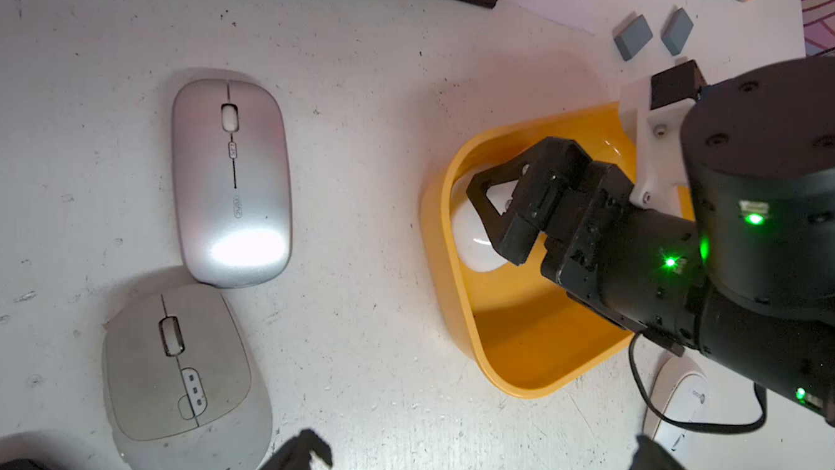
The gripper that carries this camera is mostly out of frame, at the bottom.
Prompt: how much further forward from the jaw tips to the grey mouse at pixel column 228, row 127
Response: 16.8 centimetres

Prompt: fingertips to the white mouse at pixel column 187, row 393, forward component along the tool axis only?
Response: 8.6 centimetres

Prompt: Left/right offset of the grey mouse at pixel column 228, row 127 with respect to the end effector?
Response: 13.4 centimetres left

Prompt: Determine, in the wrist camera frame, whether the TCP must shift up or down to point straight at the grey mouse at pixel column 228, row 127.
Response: up

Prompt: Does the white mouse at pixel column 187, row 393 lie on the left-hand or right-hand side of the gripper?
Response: left

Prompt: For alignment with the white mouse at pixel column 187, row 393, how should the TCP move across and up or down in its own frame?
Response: 13.8 centimetres left / 7.2 centimetres down

